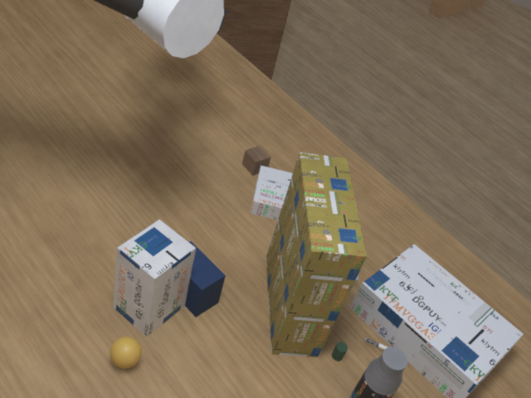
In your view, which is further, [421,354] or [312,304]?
[421,354]

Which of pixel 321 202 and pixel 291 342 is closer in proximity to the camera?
pixel 321 202

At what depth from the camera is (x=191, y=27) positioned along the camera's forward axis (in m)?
0.661

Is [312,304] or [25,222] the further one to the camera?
[25,222]

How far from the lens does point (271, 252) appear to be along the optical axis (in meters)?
0.920

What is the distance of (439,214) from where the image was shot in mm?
2311

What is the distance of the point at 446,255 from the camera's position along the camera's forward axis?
1.041 m

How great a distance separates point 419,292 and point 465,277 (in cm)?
15.7

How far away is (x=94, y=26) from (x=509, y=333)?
0.944 metres

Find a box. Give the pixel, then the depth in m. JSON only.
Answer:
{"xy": [153, 276], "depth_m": 0.745}

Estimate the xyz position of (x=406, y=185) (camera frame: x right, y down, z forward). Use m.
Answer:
(0.514, -0.050, 2.387)

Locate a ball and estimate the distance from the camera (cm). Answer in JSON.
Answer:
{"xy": [125, 352], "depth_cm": 76.9}

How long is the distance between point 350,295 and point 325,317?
15.8 centimetres

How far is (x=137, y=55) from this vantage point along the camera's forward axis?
1.252 metres

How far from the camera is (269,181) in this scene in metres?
1.036

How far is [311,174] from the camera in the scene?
2.588ft

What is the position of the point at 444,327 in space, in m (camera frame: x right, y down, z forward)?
(0.235, 0.170, 0.859)

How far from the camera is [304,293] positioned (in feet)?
2.478

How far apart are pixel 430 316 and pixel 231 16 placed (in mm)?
1585
